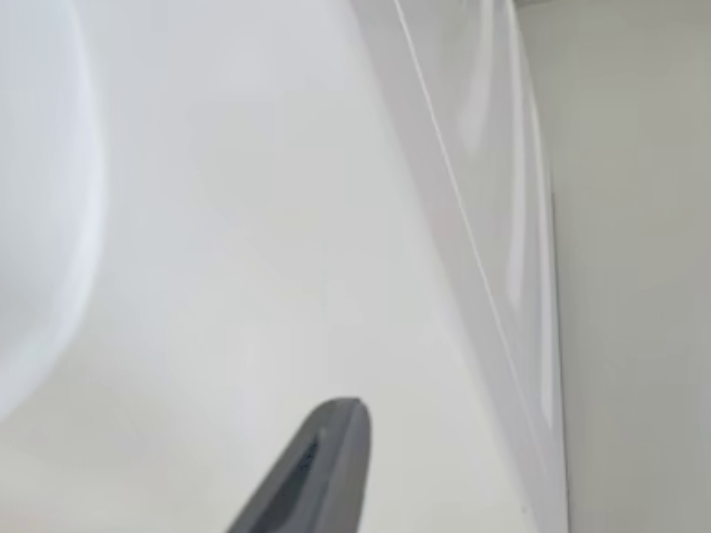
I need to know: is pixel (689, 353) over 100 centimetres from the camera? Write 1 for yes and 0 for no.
0

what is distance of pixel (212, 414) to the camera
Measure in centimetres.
36.0 centimetres.

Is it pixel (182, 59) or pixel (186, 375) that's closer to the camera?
Pixel (182, 59).

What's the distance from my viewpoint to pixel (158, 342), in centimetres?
33.6 centimetres.

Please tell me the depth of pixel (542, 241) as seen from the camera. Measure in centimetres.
58.3 centimetres.

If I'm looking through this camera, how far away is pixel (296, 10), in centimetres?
24.0 centimetres.

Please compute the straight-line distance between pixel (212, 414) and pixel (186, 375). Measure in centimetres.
2.3 centimetres.

